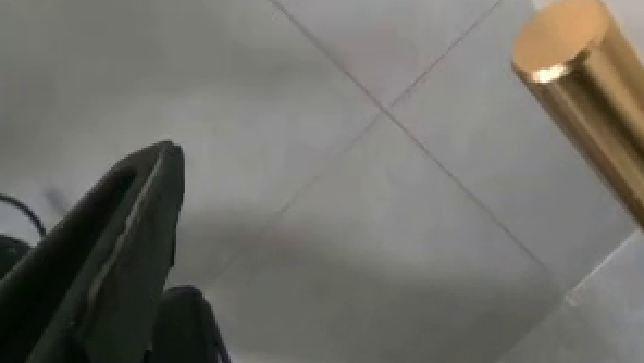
42 cm — is the point at (336,172) closer than that to the camera? (Y/N) N
Seen from the camera, which is farther off, the point at (336,177) or the point at (323,29)? point at (336,177)
Is the separation between the point at (159,42) and the camera under 92 cm? (Y/N) Y
Camera distance of the point at (214,40), in centimetres? 57.4
Checking: how far is the point at (542,207) from my camera right now, in centimetres? 77.2
